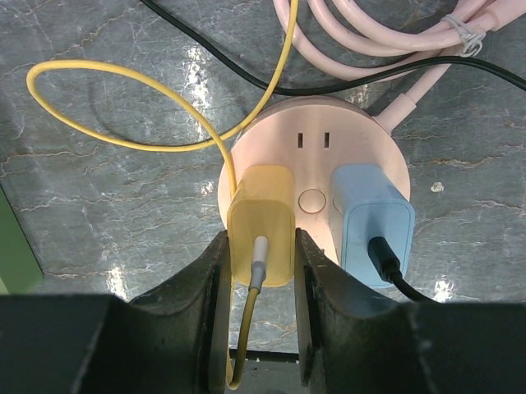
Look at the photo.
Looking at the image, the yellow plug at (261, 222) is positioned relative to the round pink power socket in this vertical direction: down.
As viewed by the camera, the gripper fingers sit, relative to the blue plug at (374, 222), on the left.
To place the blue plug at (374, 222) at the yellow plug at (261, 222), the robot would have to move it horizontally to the left in the image.
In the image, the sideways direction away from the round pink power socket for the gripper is left.
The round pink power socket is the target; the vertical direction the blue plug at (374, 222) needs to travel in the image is up.
